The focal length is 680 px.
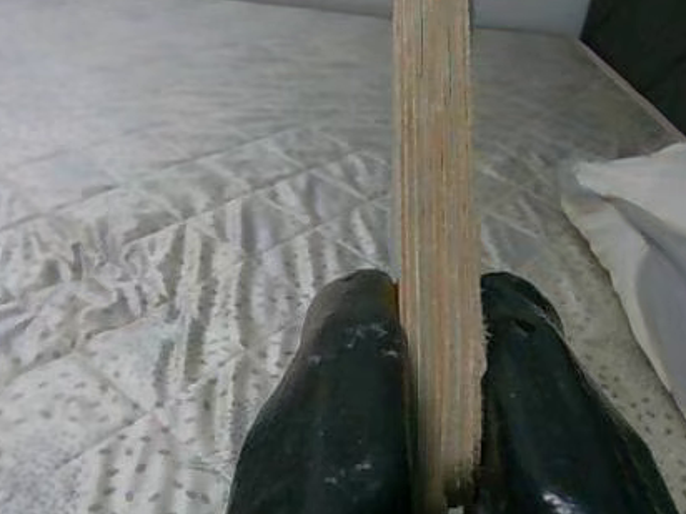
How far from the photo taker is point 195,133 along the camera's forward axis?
0.886 m

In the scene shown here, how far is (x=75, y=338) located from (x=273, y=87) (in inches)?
22.54

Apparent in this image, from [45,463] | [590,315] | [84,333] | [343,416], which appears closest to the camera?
[343,416]

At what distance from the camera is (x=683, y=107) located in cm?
110.2

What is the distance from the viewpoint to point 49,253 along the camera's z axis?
2.174ft

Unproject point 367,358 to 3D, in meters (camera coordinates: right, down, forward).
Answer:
(0.002, 0.010, 0.069)

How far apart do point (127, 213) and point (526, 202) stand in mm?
480

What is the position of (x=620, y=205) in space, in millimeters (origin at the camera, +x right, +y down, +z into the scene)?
(285, -53, 688)

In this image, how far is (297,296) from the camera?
0.652m

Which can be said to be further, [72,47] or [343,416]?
[72,47]

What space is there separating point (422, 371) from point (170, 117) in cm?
89.8

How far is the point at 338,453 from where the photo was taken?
60mm

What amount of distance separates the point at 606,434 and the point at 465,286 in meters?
0.021

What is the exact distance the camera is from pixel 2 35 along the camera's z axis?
41.74 inches

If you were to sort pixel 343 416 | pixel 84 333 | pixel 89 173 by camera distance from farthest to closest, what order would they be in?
pixel 89 173 → pixel 84 333 → pixel 343 416

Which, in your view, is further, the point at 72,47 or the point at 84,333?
the point at 72,47

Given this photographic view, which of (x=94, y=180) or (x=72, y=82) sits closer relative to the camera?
(x=94, y=180)

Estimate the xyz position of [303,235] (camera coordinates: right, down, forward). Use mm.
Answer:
(-41, -23, 736)

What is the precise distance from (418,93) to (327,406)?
0.043m

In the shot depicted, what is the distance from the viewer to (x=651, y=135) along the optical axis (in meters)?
1.084

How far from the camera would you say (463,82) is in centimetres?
8.7

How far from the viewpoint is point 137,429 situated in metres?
0.509
